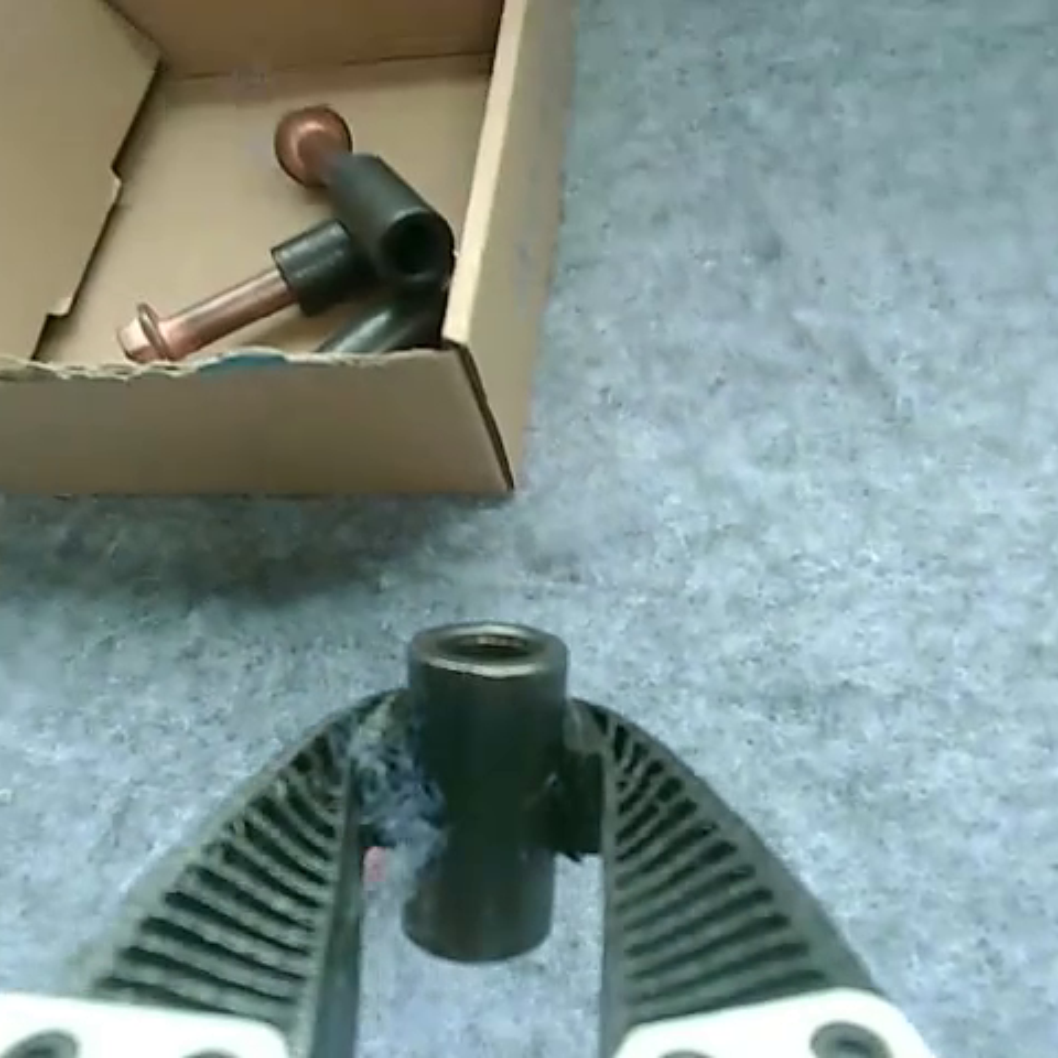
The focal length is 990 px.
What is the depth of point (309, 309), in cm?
24.6
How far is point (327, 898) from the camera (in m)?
0.09
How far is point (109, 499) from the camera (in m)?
0.24
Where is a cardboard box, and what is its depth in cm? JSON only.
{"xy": [69, 166], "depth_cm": 27.0}
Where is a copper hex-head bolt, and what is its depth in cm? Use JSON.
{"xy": [309, 137], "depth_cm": 26.1}
